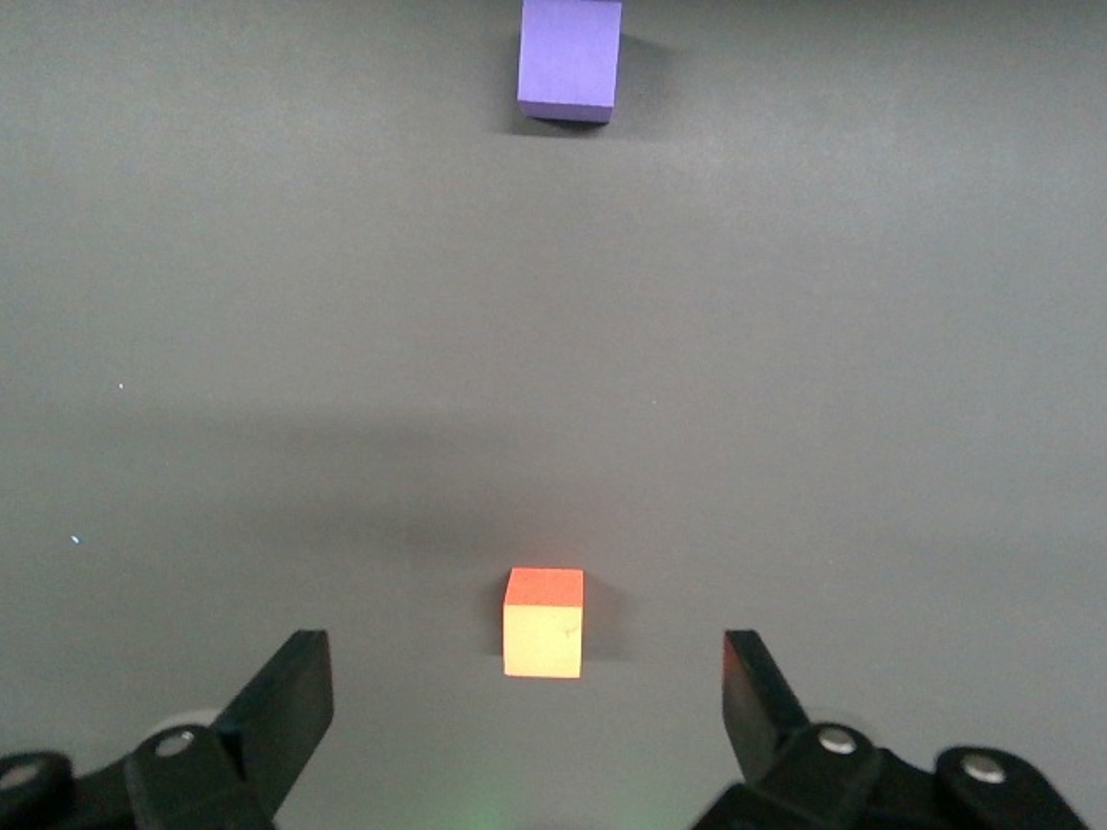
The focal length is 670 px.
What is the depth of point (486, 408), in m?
0.533
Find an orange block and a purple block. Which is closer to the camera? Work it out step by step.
Orange block: at (543, 604), depth ≈ 51.5 cm
Purple block: at (571, 35), depth ≈ 40.9 cm
Depths: 40.9 < 51.5
Answer: purple block
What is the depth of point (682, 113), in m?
0.474
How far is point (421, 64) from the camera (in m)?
0.473
